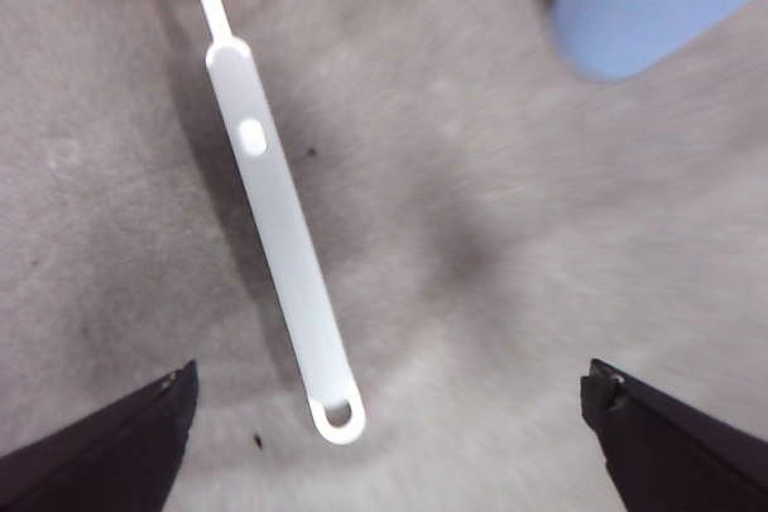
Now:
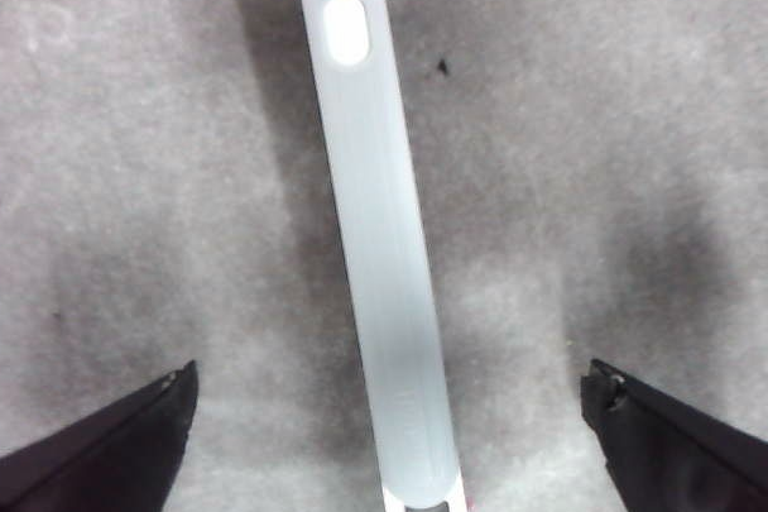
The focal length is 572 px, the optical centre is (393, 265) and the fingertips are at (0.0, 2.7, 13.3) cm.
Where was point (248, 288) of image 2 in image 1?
[208, 295]
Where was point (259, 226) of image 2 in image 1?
[211, 257]
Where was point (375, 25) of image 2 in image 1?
[269, 133]
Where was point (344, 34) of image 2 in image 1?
[252, 139]
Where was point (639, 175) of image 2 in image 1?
[433, 200]
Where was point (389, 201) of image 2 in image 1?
[291, 232]
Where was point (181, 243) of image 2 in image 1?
[162, 273]
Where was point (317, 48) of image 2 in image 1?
[237, 148]
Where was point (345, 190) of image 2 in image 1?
[264, 228]
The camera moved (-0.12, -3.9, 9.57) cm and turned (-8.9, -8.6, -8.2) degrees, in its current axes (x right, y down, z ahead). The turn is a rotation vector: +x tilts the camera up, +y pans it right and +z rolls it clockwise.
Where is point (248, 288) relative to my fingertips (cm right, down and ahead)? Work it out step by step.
Match in image 1: (208, 295)
Lens distortion: small
Corrected for the turn = (208, 295) rotated by (8.9, 8.6, 8.2) degrees = (302, 187)
Shift in y = 187 - 288 = -101 px
Pixels from centre = 187 - 265 = -78 px
Depth = (focal length * move down - pixels from centre * move ahead) / shift = (572 * (-3.9) - (-78) * 9.57) / (-101) = (-2230.8 - (-746.46)) / (-101) = -1484.34 / (-101) = 14.7 cm
Right of the camera = (x - centre x) * depth / focal length = (248 - 393) * 14.7 / 572 = -3.7 cm
Down from the camera = (y - centre y) * depth / focal length = (288 - 265) * 14.7 / 572 = 0.6 cm
From the fingertips = (right, down, depth) - fingertips = (-3.7, 0.6, 14.7) - (0.0, 2.7, 13.3) = (-3.7, -2.1, 1.4) cm
Between the fingers? no
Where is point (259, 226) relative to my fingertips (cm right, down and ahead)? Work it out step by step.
Match in image 1: (211, 257)
Lens distortion: small
Corrected for the turn = (211, 257) rotated by (8.9, 8.6, 8.2) degrees = (309, 150)
Shift in y = 150 - 226 = -76 px
Pixels from centre = 150 - 265 = -115 px
Depth = (focal length * move down - pixels from centre * move ahead) / shift = (572 * (-3.9) - (-115) * 9.57) / (-76) = (-2230.8 - (-1100.55)) / (-76) = -1130.25 / (-76) = 14.9 cm
Right of the camera = (x - centre x) * depth / focal length = (259 - 393) * 14.9 / 572 = -3.5 cm
Down from the camera = (y - centre y) * depth / focal length = (226 - 265) * 14.9 / 572 = -1.0 cm
From the fingertips = (right, down, depth) - fingertips = (-3.5, -1.0, 14.9) - (0.0, 2.7, 13.3) = (-3.5, -3.7, 1.6) cm
Between the fingers? no
